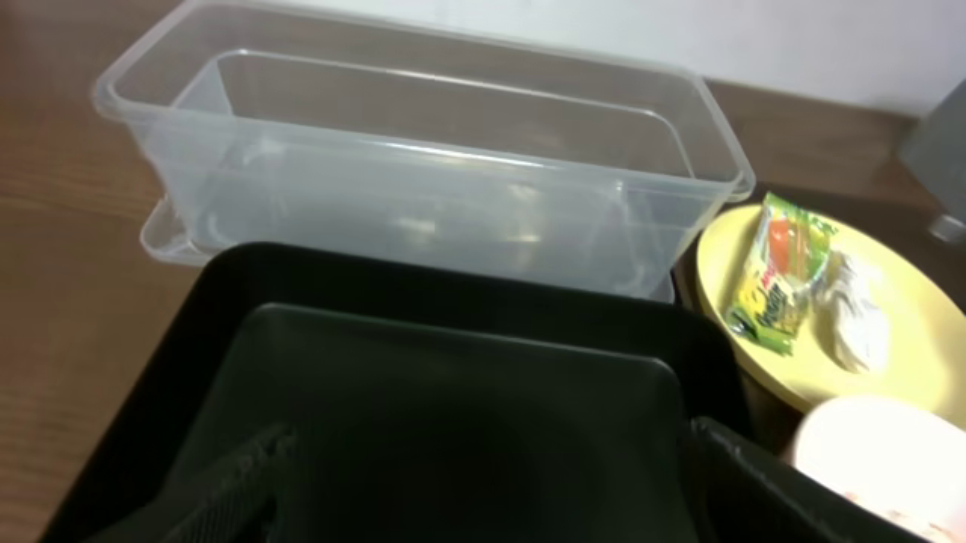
required lateral move for the snack wrapper seen at (787, 263) ... Right.
fingertip plane to the yellow plate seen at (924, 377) ... 178 millimetres.
the yellow plate L-R distance from jaws ... 279 millimetres to the right.
